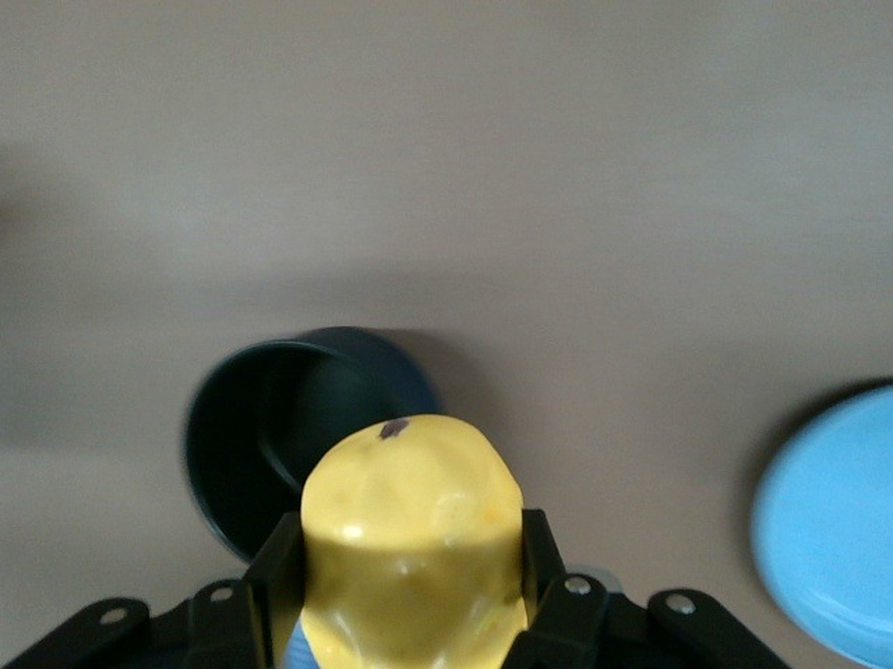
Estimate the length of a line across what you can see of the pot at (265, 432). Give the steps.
Real size: about 16.9 cm
Opposite edges: (194, 494), (388, 341)
Size in pixels = sqrt((388 - 194)^2 + (494 - 341)^2) = 247 px
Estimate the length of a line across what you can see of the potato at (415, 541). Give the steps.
Real size: about 5.8 cm
Opposite edges: (305, 543), (522, 540)
Size in pixels = sqrt((522 - 305)^2 + (543 - 540)^2) = 217 px
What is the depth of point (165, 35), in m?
0.396
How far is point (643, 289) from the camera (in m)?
0.357
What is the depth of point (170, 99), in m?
0.405
